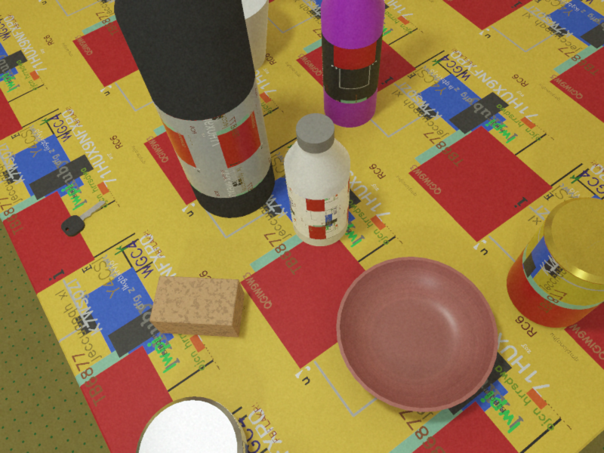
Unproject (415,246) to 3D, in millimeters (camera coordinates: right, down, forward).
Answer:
(112, 20, 518)

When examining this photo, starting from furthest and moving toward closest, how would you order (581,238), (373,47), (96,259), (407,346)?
(96,259)
(373,47)
(407,346)
(581,238)

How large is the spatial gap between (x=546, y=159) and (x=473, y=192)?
9.1cm

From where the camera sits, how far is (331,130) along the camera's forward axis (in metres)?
0.405

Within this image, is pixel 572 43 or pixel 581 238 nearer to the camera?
pixel 581 238

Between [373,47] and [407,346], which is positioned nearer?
[407,346]

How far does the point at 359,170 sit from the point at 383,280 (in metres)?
0.138

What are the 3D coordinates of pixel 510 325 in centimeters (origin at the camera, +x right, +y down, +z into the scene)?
(18.9, 8.9, 47.5)

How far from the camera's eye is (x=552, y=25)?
653 millimetres

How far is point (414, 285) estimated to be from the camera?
1.598 ft

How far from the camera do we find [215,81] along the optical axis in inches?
15.02

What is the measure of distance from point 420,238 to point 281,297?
15.1 cm

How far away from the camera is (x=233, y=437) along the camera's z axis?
1.344 ft

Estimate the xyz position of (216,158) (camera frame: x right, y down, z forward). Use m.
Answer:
(-0.074, -0.059, 0.454)

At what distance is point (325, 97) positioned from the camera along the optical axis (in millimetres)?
579

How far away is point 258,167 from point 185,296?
0.450 ft

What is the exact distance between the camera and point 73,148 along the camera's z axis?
1.980 feet

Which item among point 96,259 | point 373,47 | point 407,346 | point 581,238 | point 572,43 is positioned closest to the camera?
point 581,238

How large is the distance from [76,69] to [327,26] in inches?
14.12

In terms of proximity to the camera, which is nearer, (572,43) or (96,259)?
(96,259)

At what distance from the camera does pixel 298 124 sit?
410mm

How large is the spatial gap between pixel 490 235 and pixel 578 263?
0.139 metres

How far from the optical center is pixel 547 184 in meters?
0.543
